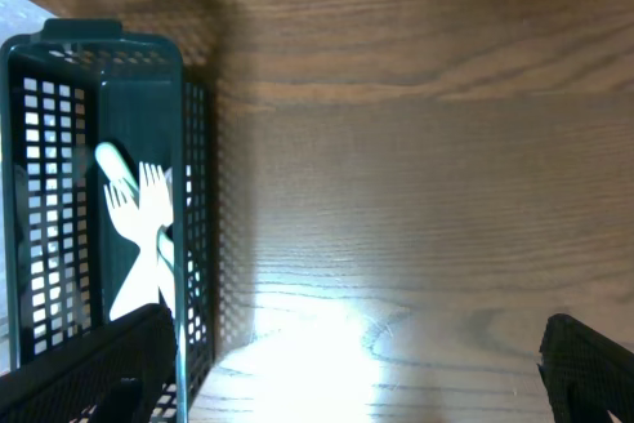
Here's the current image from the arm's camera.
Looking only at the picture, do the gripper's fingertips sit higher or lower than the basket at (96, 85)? lower
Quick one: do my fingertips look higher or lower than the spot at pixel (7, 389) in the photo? higher
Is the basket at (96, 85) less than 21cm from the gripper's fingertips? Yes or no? no
